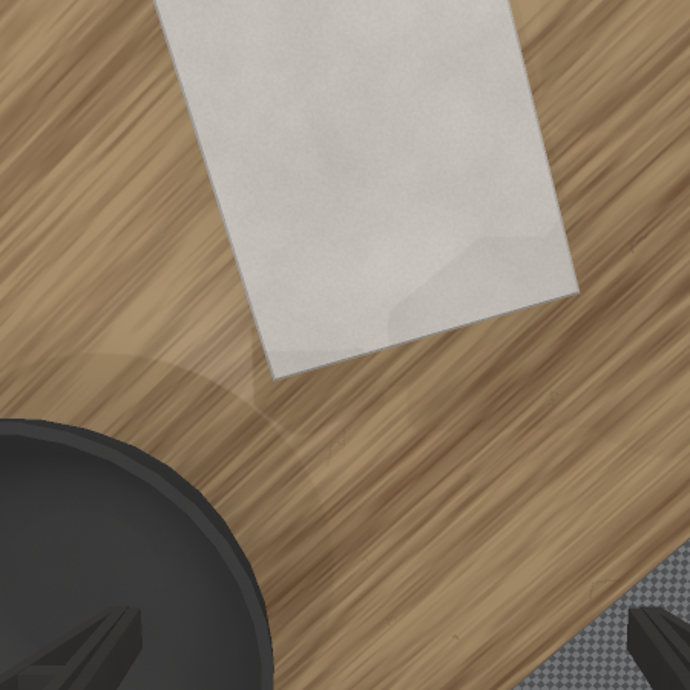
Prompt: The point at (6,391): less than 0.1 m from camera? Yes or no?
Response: no

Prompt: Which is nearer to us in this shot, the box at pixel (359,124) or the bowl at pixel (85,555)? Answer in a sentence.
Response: The box is closer to the camera.

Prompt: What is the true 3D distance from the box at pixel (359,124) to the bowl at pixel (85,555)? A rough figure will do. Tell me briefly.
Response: Roughly 0.15 m.

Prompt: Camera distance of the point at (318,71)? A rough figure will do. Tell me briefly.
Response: Maybe 0.16 m.

